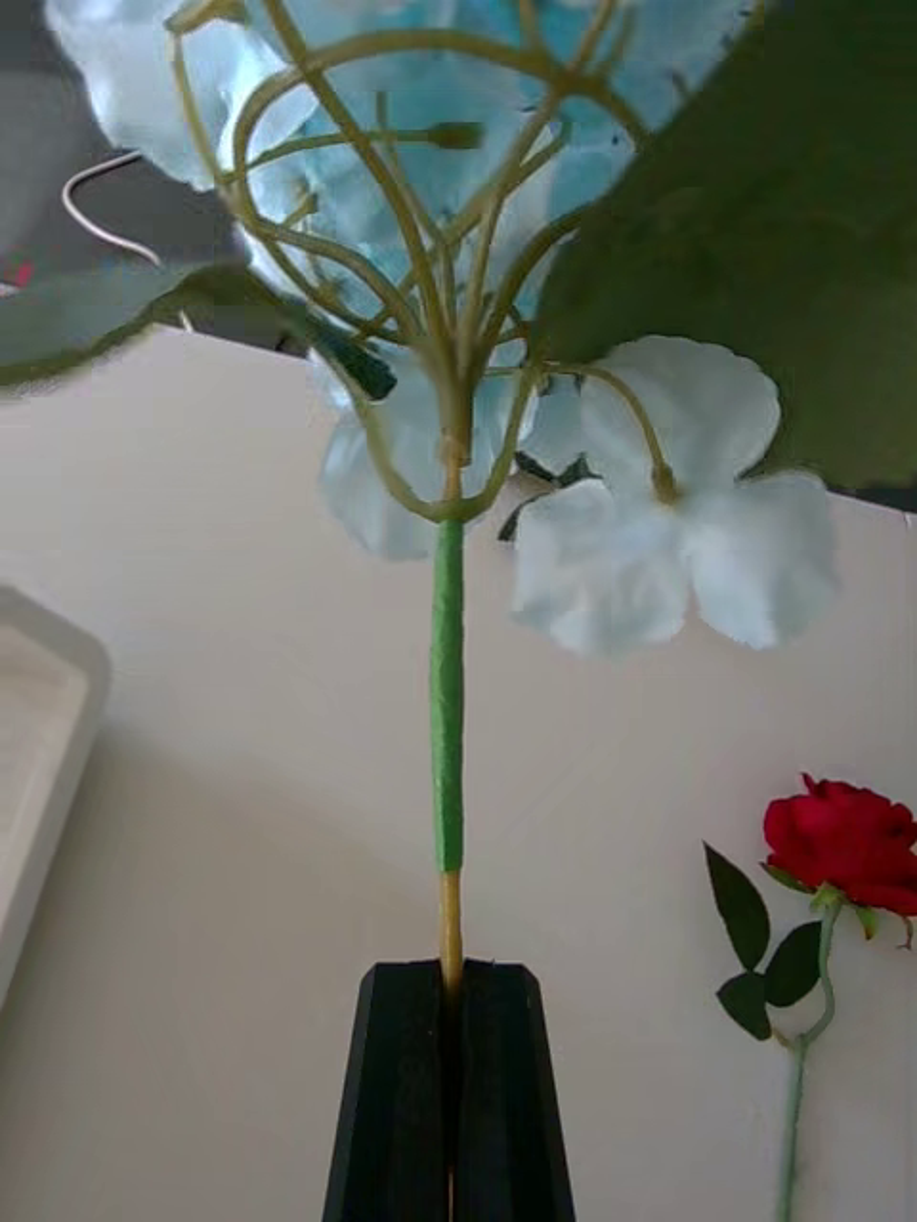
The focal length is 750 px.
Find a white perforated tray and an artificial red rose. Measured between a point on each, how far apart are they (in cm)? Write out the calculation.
White perforated tray: pixel (52, 690), depth ≈ 39.5 cm
Artificial red rose: pixel (864, 846), depth ≈ 39.1 cm
Offset in the image plane ≈ 43.7 cm
Depth offset = 39.5 − 39.1 = 0.4 cm
Distance = √(offset in the image plane² + depth offset²) = √(43.7² + 0.4²) = 43.7 cm
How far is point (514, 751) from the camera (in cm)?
45.0
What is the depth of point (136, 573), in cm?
45.8
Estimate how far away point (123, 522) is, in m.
0.467
